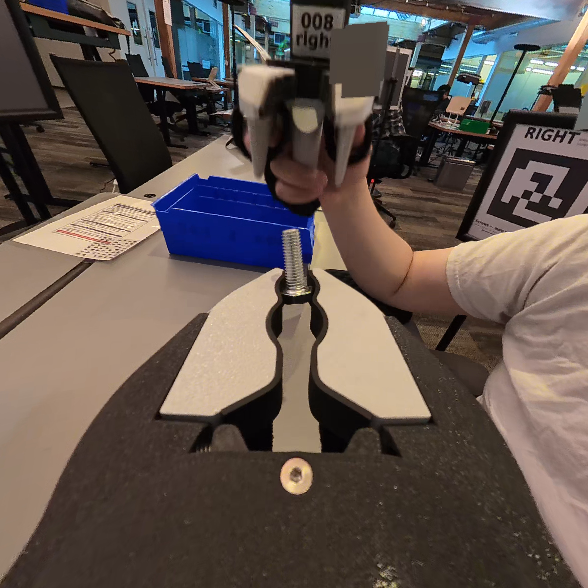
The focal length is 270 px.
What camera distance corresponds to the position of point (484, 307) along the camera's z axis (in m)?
0.344

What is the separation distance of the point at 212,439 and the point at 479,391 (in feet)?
1.940

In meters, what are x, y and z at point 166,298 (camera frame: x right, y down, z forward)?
(-0.204, 0.006, 0.439)

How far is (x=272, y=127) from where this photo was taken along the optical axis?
18.1cm

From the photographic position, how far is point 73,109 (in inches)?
196.14

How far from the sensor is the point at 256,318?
0.309ft

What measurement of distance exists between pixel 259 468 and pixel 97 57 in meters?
3.576

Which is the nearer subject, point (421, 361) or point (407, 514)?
point (407, 514)

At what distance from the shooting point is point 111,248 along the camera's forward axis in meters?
0.527

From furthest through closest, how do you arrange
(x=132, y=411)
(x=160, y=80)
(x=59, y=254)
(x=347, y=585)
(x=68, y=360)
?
(x=160, y=80)
(x=59, y=254)
(x=68, y=360)
(x=132, y=411)
(x=347, y=585)

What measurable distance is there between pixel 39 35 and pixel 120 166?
4.714 ft

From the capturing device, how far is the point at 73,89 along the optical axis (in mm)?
863

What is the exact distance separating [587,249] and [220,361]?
0.354 meters

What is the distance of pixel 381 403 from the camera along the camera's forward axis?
6.7cm

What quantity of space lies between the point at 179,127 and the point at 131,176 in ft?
15.620

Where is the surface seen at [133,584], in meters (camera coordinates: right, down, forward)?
(-0.022, 0.040, 0.039)

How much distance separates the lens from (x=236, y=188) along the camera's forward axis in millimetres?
638

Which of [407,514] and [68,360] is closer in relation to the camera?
[407,514]

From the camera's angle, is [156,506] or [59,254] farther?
[59,254]

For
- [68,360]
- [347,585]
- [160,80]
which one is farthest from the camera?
[160,80]

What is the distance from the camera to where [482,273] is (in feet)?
1.081

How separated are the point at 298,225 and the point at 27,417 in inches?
22.13

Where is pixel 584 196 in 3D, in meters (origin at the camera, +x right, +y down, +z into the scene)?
(0.568, -0.192, 0.507)
